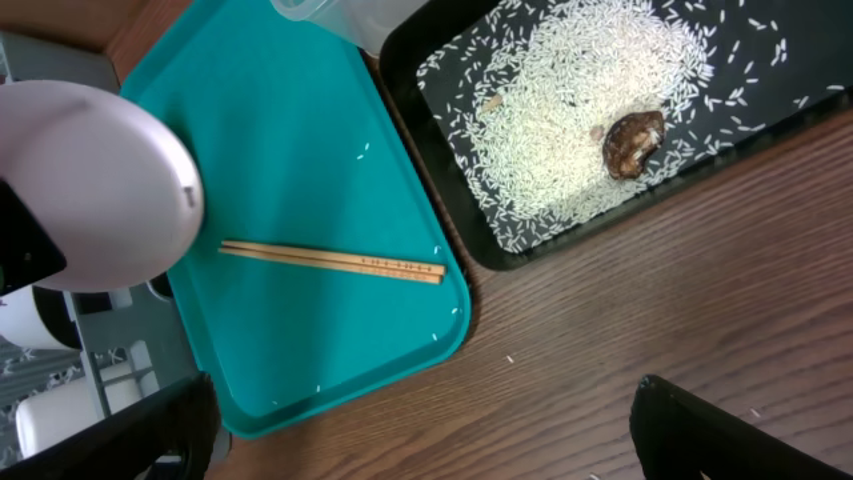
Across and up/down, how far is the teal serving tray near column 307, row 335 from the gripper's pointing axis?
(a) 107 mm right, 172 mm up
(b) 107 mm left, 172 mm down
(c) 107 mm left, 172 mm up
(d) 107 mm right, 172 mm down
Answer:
(b)
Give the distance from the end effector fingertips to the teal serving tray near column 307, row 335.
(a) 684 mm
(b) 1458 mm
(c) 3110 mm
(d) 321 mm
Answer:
(d)
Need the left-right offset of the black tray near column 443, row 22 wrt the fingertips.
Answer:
13 mm right.
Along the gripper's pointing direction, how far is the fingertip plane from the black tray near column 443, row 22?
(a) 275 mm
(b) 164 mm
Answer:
(a)
